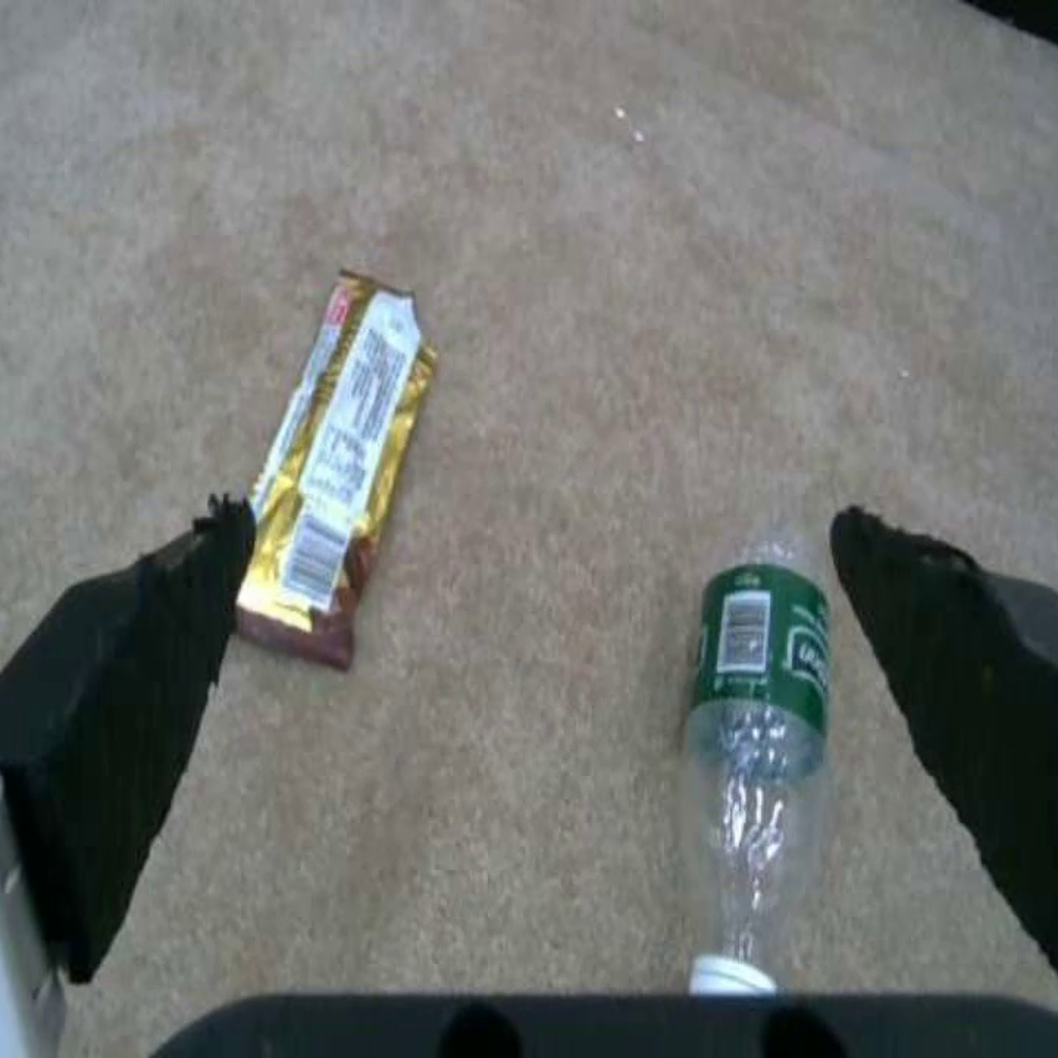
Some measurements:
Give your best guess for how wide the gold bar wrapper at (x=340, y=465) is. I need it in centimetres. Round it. 7 cm.
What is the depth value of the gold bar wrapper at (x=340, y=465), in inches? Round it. 14 in.
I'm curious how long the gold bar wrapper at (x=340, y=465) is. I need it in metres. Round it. 0.19 m.
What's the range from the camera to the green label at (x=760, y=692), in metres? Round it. 0.30 m.
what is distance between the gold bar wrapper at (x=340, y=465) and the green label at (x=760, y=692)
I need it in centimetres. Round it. 21 cm.
